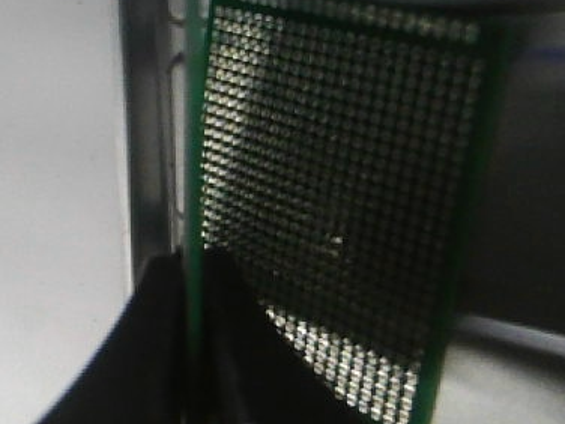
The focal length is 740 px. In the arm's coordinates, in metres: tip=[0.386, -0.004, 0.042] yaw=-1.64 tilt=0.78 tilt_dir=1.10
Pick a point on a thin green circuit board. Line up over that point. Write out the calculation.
Thin green circuit board: at (199, 98)
Where the gripper would land: (319, 260)
Offset right in the image ≈ -0.015 m
Offset up in the image ≈ 0.032 m
Image right, in the arm's axes = (cos(yaw), sin(yaw)) = (cos(-1.64), sin(-1.64)) = (-0.069, -0.998)
Image up, in the arm's axes = (-sin(yaw), cos(yaw)) = (0.998, -0.069)
Move = offset right * image right + offset up * image up = -0.015 * (-0.069, -0.998) + 0.032 * (0.998, -0.069) = (0.033, 0.013) m
Goal = tip + move = (0.386, -0.004) + (0.033, 0.013) = (0.419, 0.009) m
Distance to move = sqrt(0.033^2 + 0.013^2) = 0.035 m
Lined up before the move (within 0.02 m)? 0.035 >= 0.02, so no
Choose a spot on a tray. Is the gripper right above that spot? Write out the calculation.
Tray: at (135, 35)
Where the gripper would land: (319, 260)
Offset right in the image ≈ -0.044 m
Offset up in the image ≈ 0.045 m
Image right, in the arm's axes = (cos(yaw), sin(yaw)) = (cos(-1.64), sin(-1.64)) = (-0.069, -0.998)
Image up, in the arm's axes = (-sin(yaw), cos(yaw)) = (0.998, -0.069)
Move = offset right * image right + offset up * image up = -0.044 * (-0.069, -0.998) + 0.045 * (0.998, -0.069) = (0.048, 0.041) m
Goal = tip + move = (0.386, -0.004) + (0.048, 0.041) = (0.434, 0.037) m
Distance to move = sqrt(0.048^2 + 0.041^2) = 0.063 m
Lined up (within 0.02 m)? 0.063 >= 0.02, so no
